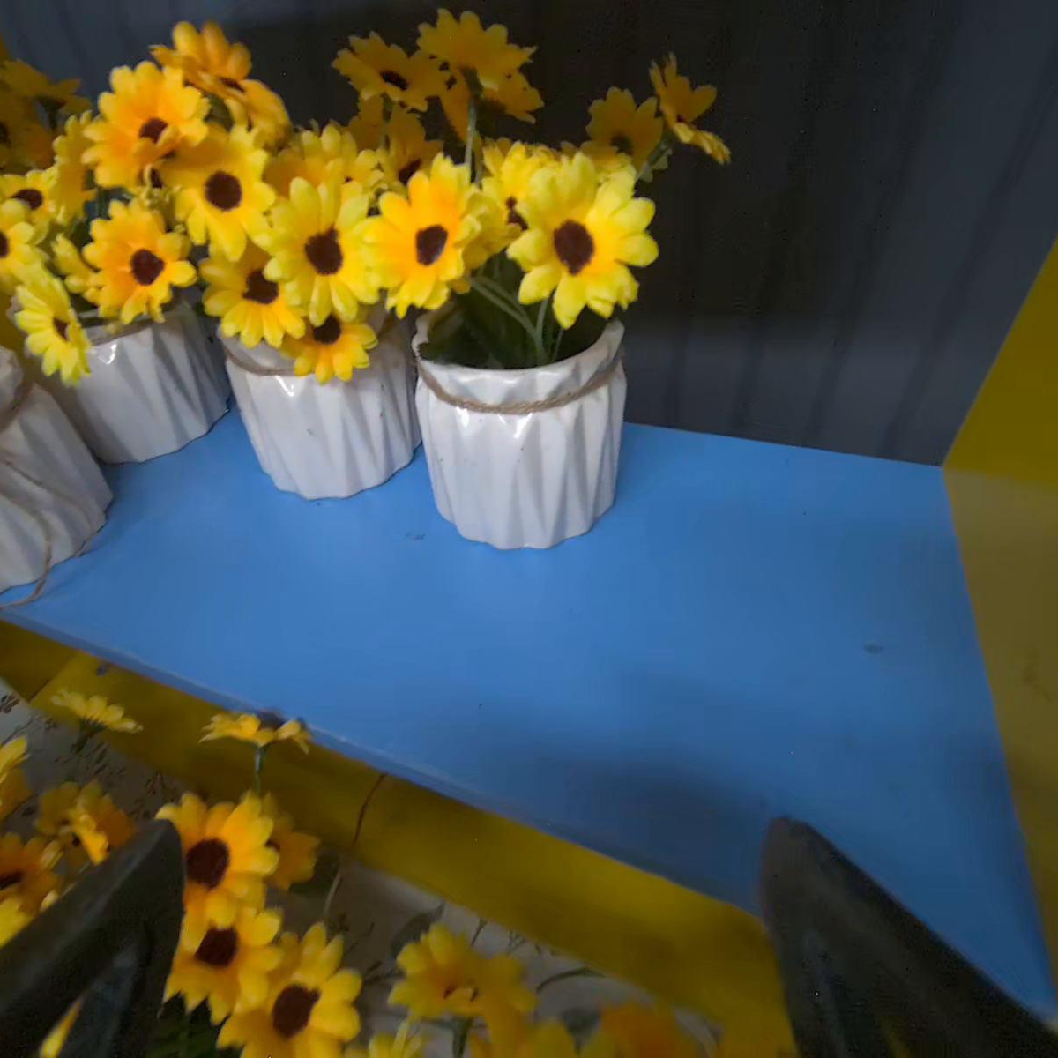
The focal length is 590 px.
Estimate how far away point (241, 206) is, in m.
0.182
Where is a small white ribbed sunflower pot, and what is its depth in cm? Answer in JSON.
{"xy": [520, 431], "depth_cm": 22.9}
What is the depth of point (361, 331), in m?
0.240
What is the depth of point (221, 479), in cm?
32.3
